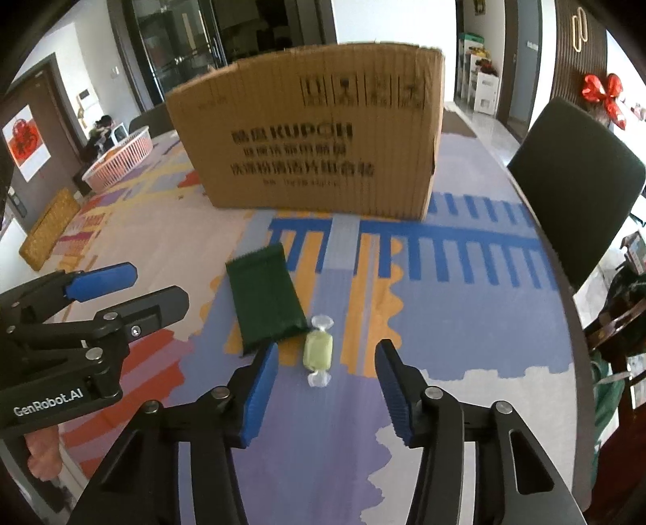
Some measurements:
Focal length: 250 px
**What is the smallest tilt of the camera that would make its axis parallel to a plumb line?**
39°

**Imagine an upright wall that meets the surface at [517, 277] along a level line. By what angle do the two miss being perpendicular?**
0°

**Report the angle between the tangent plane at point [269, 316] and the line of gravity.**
86°

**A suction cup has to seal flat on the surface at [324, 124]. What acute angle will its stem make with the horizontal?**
3°

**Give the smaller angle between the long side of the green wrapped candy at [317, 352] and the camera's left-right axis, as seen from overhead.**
84°

